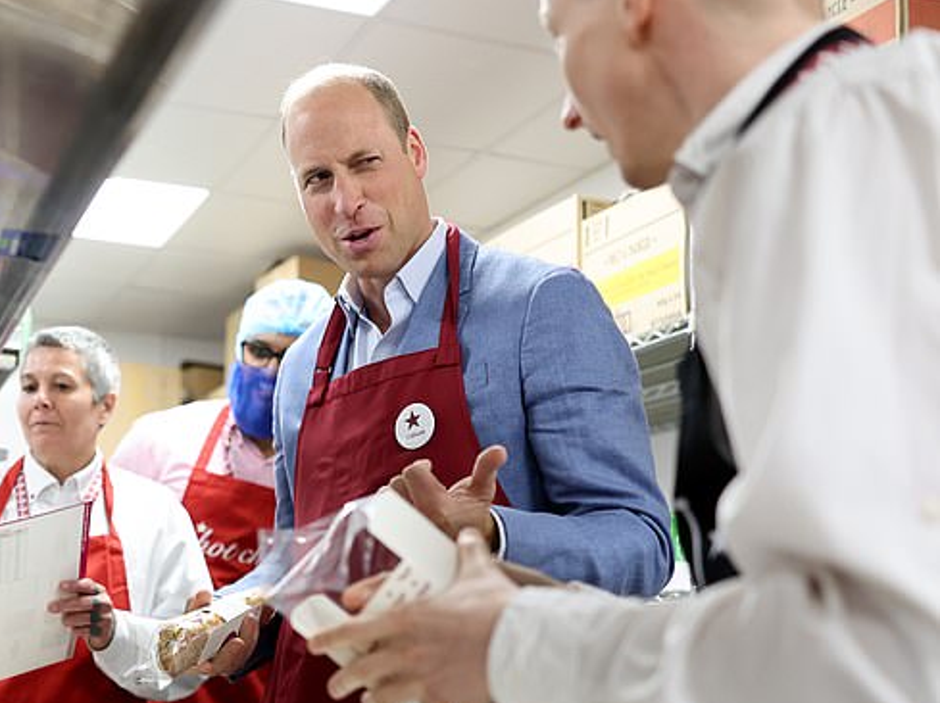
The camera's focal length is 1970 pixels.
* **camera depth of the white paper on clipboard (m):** 2.8
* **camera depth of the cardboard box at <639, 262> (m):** 3.9
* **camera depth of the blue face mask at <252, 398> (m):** 3.8
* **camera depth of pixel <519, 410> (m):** 2.4
